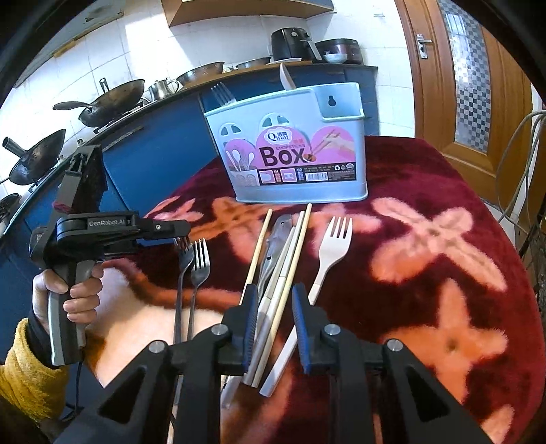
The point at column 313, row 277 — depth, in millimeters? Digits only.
165

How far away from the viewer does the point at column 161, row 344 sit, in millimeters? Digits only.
65

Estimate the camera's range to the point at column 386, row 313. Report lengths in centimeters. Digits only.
12.3

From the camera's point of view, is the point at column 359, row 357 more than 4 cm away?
Yes.

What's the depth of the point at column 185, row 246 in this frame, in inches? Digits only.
9.0

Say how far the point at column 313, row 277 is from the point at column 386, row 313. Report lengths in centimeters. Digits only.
6.5

